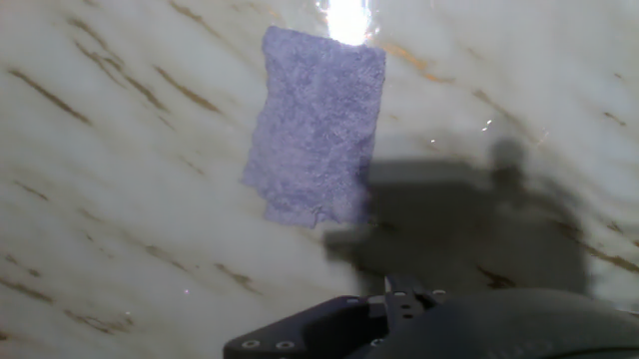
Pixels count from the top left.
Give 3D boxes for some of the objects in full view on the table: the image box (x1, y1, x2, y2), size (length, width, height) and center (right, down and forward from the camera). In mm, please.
purple cloth: [243, 27, 385, 227], [170, 113, 40], [-7, -36, 398] mm

